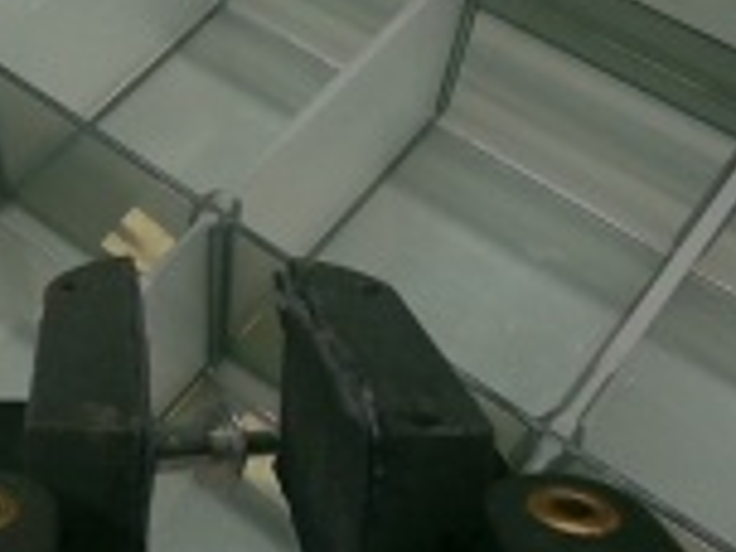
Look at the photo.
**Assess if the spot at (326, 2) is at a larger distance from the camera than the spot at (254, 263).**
Yes

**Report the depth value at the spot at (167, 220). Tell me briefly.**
Looks like 14.0 cm.

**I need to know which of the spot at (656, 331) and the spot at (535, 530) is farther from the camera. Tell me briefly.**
I think the spot at (656, 331).

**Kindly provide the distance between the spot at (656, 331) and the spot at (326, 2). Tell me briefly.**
Approximately 8.6 cm.

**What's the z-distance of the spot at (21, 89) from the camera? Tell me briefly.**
Around 13.9 cm.

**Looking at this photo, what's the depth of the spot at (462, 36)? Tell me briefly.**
The depth is 17.7 cm.

